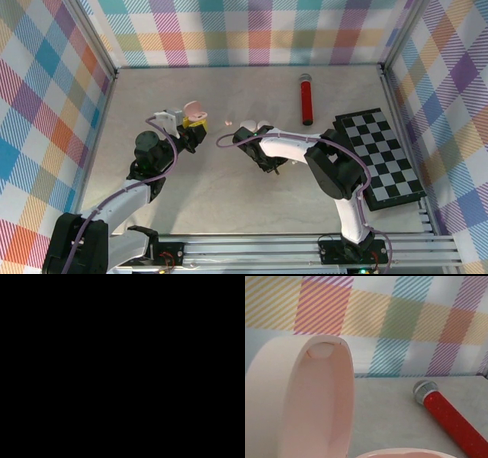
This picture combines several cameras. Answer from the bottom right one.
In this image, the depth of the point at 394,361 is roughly twenty-eight inches.
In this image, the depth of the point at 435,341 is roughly twenty-nine inches.
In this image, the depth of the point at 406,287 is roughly twenty-four inches.
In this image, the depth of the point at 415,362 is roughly twenty-nine inches.
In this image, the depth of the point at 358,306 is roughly twenty-three inches.
